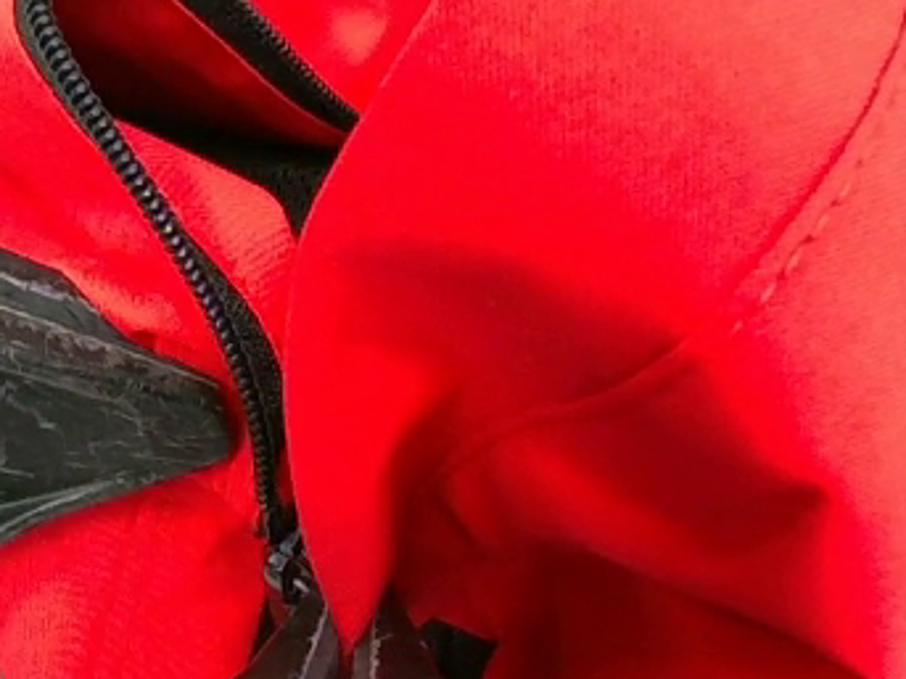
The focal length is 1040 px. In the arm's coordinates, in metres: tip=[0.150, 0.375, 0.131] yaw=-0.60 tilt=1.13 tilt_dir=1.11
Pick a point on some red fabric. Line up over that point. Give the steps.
Red fabric: pixel (809, 439)
Going straight down, the gripper lands at: (463, 649)
Offset right in the image ≈ 0.061 m
Offset up in the image ≈ 0.016 m
Image right, in the arm's axes = (cos(yaw), sin(yaw)) = (cos(-0.60), sin(-0.60)) = (0.825, -0.565)
Image up, in the arm's axes = (-sin(yaw), cos(yaw)) = (0.565, 0.825)
Move = offset right · image right + offset up · image up = 0.061 · (0.825, -0.565) + 0.016 · (0.565, 0.825) = (0.059, -0.021) m
Target = tip + move = (0.150, 0.375) + (0.059, -0.021) = (0.209, 0.354) m
Distance to move = √(0.059² + (-0.021)²) = 0.063 m
Lined up before the move (within 0.02 m)? 0.063 ≥ 0.02, so no
